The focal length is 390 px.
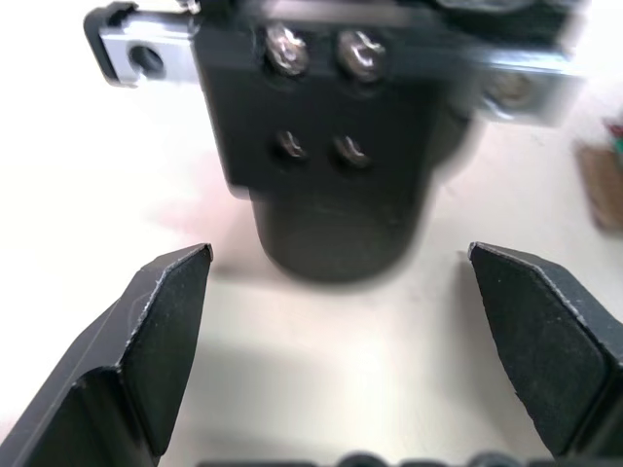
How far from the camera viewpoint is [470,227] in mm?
107

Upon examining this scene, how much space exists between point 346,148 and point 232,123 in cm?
1.9

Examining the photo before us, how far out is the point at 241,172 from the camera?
71 millimetres

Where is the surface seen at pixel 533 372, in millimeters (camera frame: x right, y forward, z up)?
(43, 71, -27)

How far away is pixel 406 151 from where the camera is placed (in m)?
0.065

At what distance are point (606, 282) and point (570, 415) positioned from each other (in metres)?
0.048

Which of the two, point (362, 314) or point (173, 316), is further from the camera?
point (362, 314)

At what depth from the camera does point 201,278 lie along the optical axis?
3.72 inches

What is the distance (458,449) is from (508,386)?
1.8cm

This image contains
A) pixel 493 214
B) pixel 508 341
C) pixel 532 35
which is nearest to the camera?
pixel 532 35

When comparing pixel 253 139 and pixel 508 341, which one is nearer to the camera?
pixel 253 139

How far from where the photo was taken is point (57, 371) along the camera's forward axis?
2.25 inches

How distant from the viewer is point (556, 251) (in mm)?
101

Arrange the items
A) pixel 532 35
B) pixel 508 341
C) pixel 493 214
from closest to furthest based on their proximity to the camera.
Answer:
pixel 532 35 < pixel 508 341 < pixel 493 214

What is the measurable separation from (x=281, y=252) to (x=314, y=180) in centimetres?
3.4

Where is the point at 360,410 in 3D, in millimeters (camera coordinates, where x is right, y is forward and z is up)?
(11, 83, -39)

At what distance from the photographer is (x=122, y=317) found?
64 millimetres

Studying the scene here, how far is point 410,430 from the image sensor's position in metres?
0.080

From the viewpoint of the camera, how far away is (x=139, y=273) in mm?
74

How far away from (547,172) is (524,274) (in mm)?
63

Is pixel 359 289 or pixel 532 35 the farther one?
pixel 359 289

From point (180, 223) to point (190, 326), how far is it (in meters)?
0.037

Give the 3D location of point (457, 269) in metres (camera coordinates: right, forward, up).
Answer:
(0.040, 0.103, -0.011)
